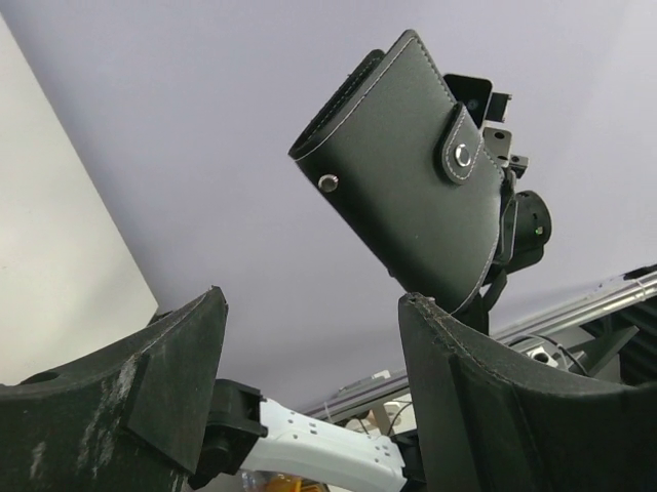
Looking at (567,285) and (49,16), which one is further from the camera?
(567,285)

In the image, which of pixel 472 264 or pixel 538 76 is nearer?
pixel 472 264

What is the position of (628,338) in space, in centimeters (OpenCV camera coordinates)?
(52.3, 15.4, 69.8)

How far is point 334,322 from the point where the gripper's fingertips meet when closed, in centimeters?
61.1

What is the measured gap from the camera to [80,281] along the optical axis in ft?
1.52

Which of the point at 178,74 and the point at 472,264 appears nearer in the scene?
the point at 472,264

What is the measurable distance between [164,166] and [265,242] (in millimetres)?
198

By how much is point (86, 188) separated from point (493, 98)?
0.52 metres

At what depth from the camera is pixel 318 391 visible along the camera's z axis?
0.79 m

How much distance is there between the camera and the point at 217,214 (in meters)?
0.66

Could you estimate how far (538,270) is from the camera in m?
0.78

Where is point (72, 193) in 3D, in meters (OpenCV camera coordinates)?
(-0.332, -0.074, 0.511)

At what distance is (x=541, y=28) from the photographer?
0.63m

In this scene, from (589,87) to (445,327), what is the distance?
76.5 cm

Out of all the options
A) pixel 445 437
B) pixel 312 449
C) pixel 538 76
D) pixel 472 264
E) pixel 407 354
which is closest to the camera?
pixel 445 437

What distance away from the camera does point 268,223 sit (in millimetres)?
674

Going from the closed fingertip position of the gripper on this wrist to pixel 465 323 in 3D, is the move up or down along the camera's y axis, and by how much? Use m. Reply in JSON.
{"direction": "down", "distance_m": 0.047}

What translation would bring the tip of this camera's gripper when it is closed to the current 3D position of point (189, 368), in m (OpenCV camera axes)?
(-0.033, 0.014, -0.039)

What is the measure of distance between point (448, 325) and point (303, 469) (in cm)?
38.0

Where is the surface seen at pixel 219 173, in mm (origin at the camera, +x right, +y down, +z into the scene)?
(-178, -123, 638)

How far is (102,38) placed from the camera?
558 mm

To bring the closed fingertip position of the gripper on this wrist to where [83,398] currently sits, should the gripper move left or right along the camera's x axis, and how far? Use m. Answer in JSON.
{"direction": "left", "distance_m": 0.034}

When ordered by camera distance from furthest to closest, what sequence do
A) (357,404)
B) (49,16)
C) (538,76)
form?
(357,404) → (538,76) → (49,16)

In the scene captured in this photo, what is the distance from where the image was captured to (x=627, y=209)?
764 millimetres

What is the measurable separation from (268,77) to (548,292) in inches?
26.05

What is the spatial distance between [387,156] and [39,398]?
12.3cm

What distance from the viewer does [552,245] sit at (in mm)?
763
